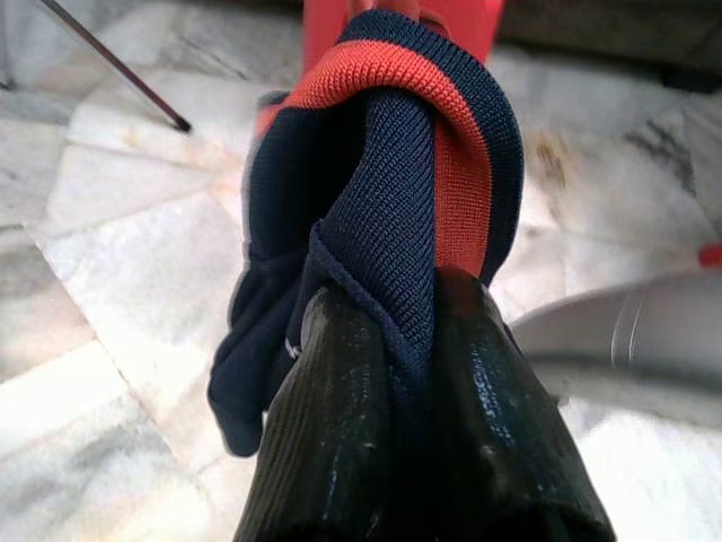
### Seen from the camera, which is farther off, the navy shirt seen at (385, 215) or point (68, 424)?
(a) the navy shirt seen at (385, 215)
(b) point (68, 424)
(b) point (68, 424)

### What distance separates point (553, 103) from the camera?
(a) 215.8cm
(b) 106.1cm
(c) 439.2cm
(b) 106.1cm

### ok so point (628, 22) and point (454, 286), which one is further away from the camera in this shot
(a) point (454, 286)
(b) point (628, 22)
(b) point (628, 22)

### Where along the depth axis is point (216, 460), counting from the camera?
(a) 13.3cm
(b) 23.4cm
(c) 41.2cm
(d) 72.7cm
(d) 72.7cm

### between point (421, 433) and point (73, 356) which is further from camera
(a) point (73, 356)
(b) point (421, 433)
(a) point (73, 356)

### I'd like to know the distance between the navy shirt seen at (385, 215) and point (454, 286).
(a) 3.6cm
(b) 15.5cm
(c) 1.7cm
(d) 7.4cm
(c) 1.7cm

